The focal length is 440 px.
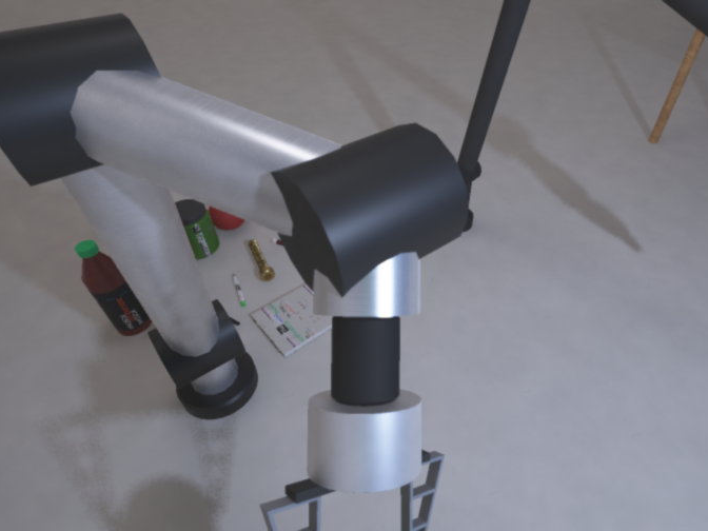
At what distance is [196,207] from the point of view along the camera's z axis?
3.175ft

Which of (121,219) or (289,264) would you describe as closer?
(121,219)

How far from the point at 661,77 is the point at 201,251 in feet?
5.95

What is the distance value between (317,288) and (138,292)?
0.30m

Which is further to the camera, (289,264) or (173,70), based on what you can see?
(173,70)

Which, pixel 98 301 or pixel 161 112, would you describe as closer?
pixel 161 112

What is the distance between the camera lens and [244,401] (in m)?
0.74

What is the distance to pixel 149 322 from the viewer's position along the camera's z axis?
2.890ft

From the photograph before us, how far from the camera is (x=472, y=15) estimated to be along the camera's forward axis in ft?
7.54

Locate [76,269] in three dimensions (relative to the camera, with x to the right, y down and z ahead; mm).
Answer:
(-589, 9, 1016)

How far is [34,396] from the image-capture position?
79.1 centimetres

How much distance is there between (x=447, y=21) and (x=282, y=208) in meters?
2.35

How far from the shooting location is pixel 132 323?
85.1cm

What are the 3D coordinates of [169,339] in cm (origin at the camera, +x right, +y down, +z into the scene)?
(-23.7, 9.7, 60.2)

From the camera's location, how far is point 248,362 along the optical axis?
2.501ft

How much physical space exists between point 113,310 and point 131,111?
619mm

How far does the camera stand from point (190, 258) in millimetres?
502
